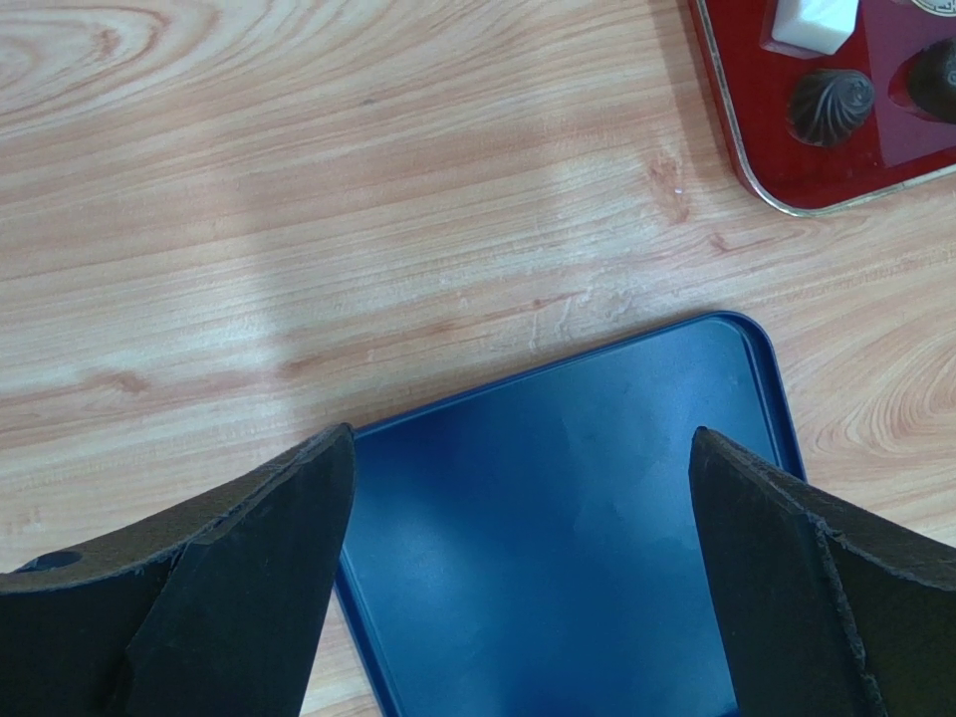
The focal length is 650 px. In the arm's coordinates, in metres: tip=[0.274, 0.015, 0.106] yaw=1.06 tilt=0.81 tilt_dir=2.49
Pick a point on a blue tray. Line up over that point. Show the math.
Blue tray: at (527, 594)
Going straight down, the gripper lands at: (485, 395)
Offset right in the image ~ 0.018 m
Offset up in the image ~ -0.081 m
Image right, in the arm's axes = (cos(yaw), sin(yaw)) = (cos(1.06), sin(1.06)) = (0.489, 0.872)
Image up, in the arm's axes = (-sin(yaw), cos(yaw)) = (-0.872, 0.489)
Move = offset right * image right + offset up * image up = 0.018 * (0.489, 0.872) + (-0.081) * (-0.872, 0.489) = (0.079, -0.024) m
New position = tip + move = (0.274, 0.015) + (0.079, -0.024) = (0.353, -0.009) m
Distance to move = sqrt(0.079**2 + (-0.024)**2) = 0.083 m
Lined up before the move (within 0.02 m)? 0.083 >= 0.02, so no
